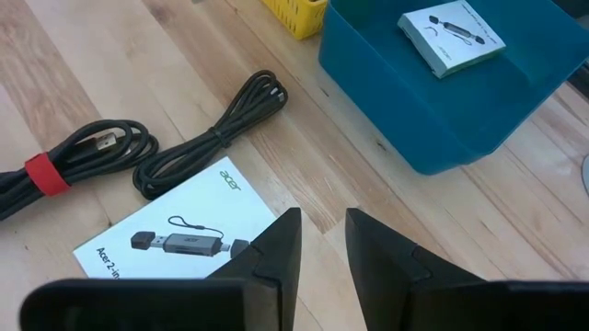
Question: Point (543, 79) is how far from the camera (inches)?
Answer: 13.9 inches

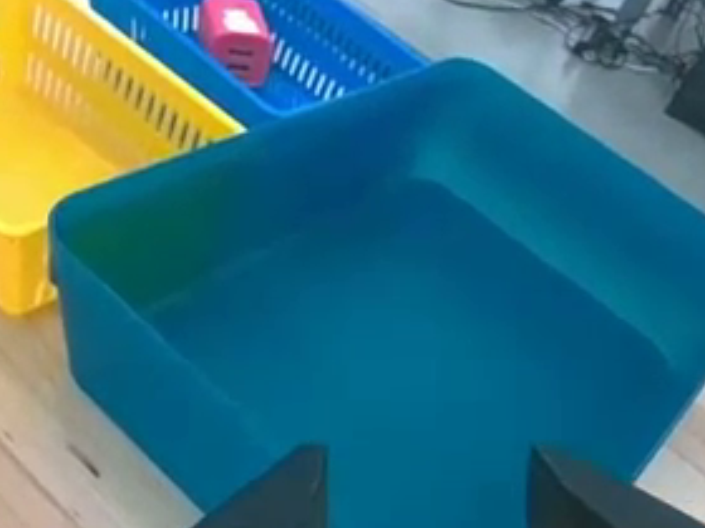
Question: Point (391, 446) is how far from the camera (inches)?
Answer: 12.2 inches

